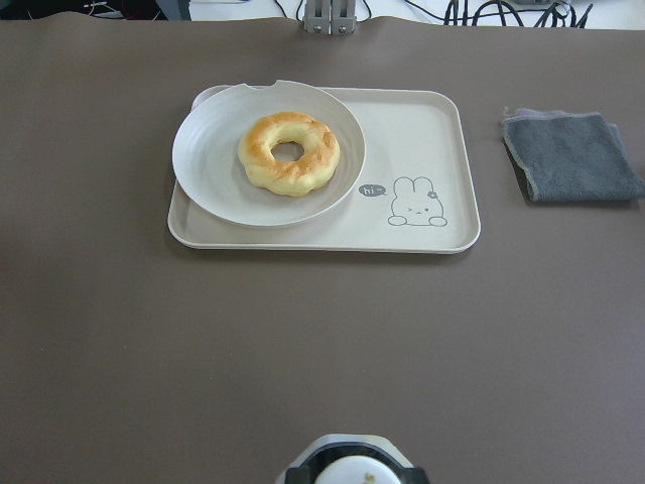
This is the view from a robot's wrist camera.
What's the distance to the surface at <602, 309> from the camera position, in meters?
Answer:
0.43
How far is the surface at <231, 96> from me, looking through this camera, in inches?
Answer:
21
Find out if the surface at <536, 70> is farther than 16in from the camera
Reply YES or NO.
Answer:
YES.
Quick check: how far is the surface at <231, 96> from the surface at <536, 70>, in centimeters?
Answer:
39
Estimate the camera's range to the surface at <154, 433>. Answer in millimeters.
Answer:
366
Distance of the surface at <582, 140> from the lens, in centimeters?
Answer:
53
